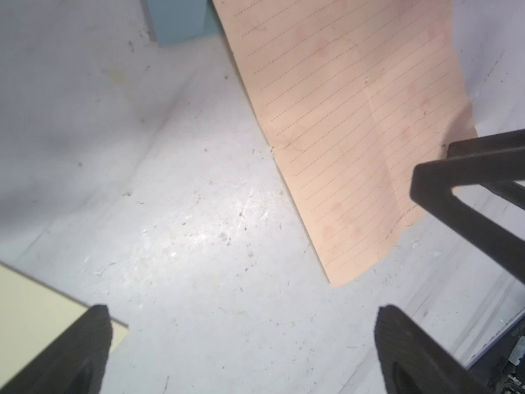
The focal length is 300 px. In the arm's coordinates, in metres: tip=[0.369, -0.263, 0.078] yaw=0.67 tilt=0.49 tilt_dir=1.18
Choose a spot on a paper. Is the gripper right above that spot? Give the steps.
Paper: pixel (336, 76)
Going straight down, the gripper lands at: (198, 236)
Error right in the picture ≈ 0.077 m
Error up in the picture ≈ 0.071 m
Picture right, in the arm's axes = (cos(yaw), sin(yaw)) = (cos(0.67), sin(0.67)) = (0.784, 0.621)
Picture up, in the arm's axes = (-sin(yaw), cos(yaw)) = (-0.621, 0.784)
Move = error right × picture right + error up × picture up = 0.077 × (0.784, 0.621) + 0.071 × (-0.621, 0.784) = (0.016, 0.103) m
Target = tip + move = (0.369, -0.263) + (0.016, 0.103) = (0.385, -0.160) m
Length of the move = √(0.016² + 0.103²) = 0.104 m
Lined up (within 0.02 m)? 0.104 ≥ 0.02, so no
